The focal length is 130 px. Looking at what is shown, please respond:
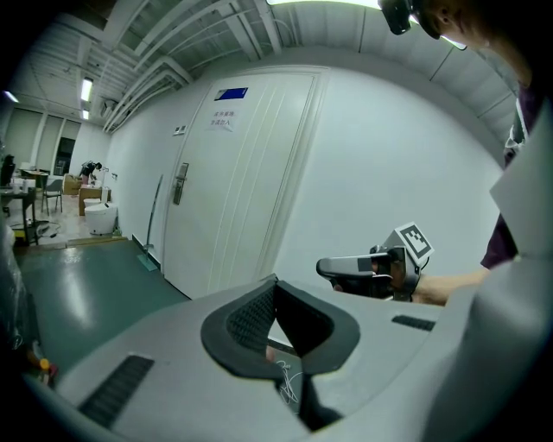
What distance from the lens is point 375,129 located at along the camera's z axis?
0.587 m

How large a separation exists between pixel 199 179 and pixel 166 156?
0.673 metres

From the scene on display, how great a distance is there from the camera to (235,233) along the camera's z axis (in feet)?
2.634

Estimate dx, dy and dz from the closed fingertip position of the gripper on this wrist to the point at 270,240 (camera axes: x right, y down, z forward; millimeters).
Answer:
(-45, 64, 644)

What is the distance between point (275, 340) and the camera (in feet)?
2.449

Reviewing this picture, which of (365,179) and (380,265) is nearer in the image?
(380,265)

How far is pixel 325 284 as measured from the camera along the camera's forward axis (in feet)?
2.267

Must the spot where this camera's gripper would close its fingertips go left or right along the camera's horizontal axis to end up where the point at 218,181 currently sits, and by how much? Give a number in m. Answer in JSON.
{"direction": "left", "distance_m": 0.401}

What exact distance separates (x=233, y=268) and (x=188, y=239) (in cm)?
43.9

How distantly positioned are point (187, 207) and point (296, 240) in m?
0.838

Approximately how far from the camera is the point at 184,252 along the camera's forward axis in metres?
0.915

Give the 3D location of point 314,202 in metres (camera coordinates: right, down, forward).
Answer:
(0.207, -0.099, 0.695)

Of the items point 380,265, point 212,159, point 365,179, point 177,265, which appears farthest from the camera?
point 177,265

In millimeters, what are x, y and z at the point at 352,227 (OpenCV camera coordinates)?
(419, 39, 652)

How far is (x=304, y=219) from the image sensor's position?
71.0 cm

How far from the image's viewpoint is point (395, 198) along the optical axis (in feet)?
1.924

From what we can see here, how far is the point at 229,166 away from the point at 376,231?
981mm

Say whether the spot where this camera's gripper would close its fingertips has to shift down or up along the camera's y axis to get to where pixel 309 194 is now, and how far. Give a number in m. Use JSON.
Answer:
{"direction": "up", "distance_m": 0.196}

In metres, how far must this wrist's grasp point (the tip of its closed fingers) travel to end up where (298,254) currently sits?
0.638

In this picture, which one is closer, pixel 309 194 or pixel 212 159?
pixel 309 194

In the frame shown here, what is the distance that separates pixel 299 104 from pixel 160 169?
56.00 inches

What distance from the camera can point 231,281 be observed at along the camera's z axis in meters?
0.825

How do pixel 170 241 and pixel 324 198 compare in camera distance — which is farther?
pixel 170 241

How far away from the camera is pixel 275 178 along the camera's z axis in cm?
73.7

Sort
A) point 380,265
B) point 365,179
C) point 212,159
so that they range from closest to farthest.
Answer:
1. point 380,265
2. point 365,179
3. point 212,159

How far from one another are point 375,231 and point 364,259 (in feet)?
2.061

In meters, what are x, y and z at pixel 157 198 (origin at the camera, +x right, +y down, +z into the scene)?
(-1.200, -0.218, 1.043)
